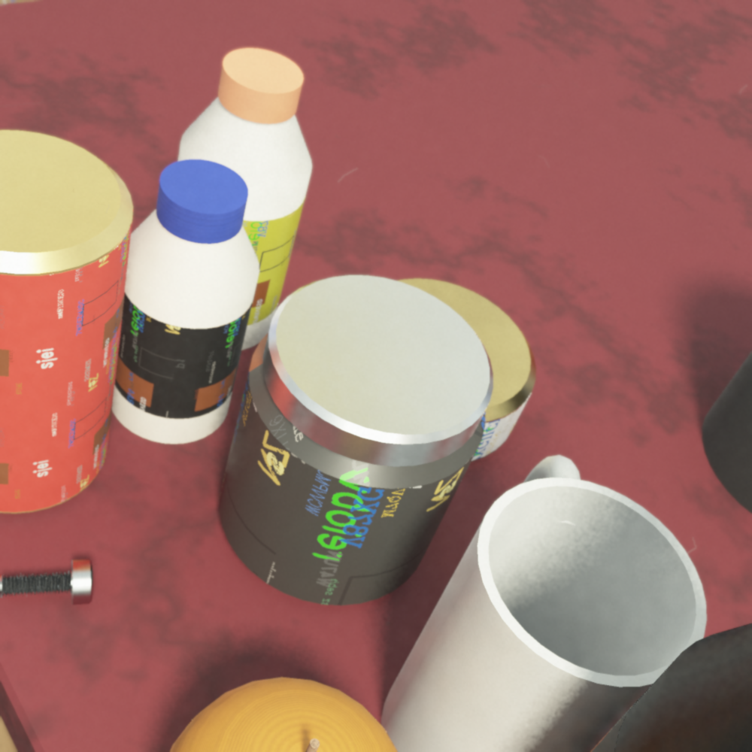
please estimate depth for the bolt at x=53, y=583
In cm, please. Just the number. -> 34.8
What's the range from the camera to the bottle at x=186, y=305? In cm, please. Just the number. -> 36.0
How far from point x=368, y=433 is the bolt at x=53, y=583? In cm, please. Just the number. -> 12.2
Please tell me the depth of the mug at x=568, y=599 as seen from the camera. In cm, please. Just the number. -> 34.1
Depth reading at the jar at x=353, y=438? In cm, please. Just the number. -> 31.5
